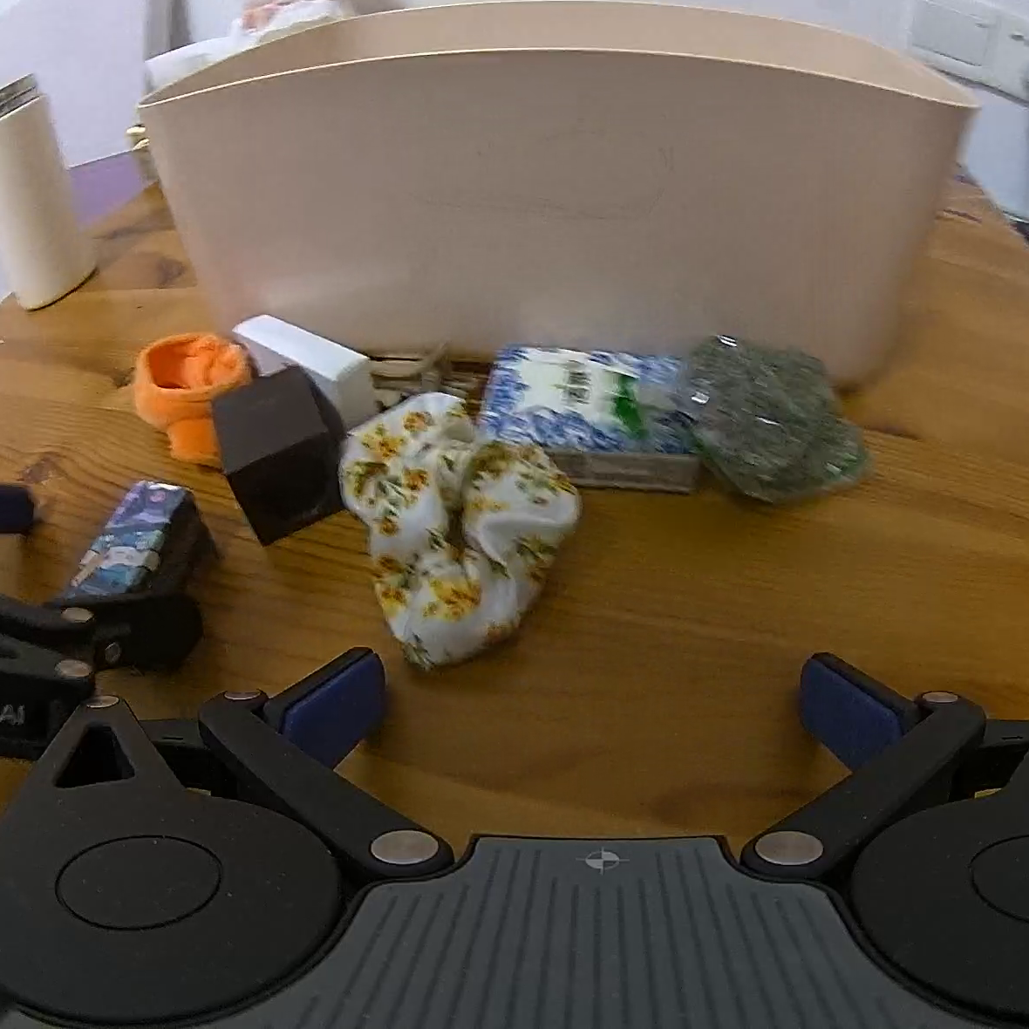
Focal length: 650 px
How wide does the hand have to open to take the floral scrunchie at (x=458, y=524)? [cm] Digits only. 5.4
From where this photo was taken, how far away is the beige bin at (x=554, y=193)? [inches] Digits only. 6.7
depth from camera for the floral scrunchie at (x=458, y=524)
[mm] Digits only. 157
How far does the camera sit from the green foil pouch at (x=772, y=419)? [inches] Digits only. 7.1
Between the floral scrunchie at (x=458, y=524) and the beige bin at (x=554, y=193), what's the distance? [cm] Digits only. 9.6
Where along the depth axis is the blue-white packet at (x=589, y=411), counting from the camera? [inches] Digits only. 7.4
